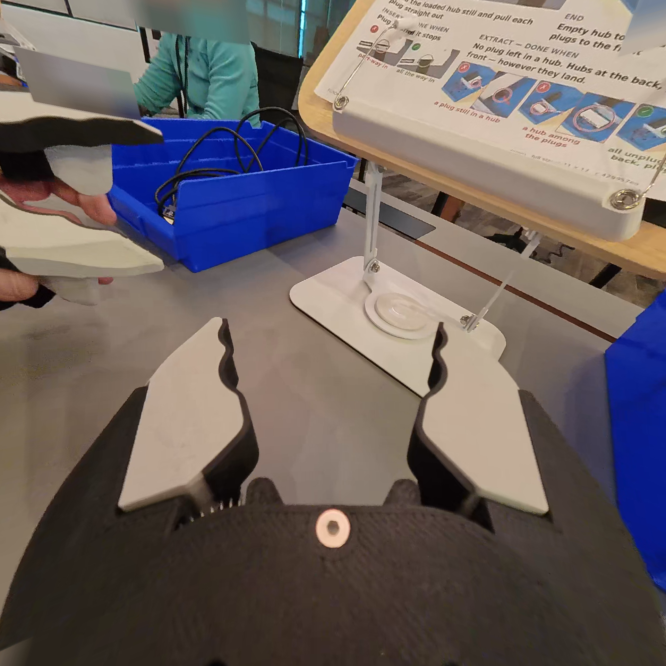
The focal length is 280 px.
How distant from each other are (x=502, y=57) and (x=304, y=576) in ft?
0.98

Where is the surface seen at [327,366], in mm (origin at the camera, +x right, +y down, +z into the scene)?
(-5, 31, 258)

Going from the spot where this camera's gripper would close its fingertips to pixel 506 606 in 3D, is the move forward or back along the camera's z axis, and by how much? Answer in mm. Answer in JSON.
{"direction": "back", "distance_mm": 103}

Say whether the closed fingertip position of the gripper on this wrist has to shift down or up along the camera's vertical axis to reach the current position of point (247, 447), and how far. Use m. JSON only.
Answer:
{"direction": "down", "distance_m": 0.037}

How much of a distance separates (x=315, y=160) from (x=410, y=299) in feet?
0.97

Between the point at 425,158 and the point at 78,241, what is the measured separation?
0.21 m

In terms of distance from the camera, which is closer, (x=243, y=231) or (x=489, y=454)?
(x=489, y=454)

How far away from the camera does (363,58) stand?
0.23 m

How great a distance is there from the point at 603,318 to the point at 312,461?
489 millimetres

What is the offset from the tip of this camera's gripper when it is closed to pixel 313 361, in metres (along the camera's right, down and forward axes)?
(-0.019, 0.035, 0.114)

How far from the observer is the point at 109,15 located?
3.35 m

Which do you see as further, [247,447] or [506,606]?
[247,447]

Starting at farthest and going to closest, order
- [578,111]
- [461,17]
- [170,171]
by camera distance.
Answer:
[170,171], [461,17], [578,111]

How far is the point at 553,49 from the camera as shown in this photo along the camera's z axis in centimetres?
18.2

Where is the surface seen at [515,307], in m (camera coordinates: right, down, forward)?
(0.259, -0.037, 0.395)

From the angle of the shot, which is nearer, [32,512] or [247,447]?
[247,447]

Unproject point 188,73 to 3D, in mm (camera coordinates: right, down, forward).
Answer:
(-521, -937, 1010)

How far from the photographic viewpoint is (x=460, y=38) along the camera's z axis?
0.21m

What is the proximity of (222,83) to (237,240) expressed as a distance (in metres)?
0.99

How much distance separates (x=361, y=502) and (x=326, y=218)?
399mm

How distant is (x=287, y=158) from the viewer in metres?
0.48

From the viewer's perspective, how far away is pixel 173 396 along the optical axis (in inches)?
3.19

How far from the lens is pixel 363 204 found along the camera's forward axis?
0.58 m

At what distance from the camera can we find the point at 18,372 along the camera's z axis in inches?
7.94

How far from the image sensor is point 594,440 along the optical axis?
0.25 metres

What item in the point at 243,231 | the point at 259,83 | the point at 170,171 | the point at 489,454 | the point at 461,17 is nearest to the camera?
the point at 489,454

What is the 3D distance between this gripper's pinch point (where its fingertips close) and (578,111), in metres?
0.20
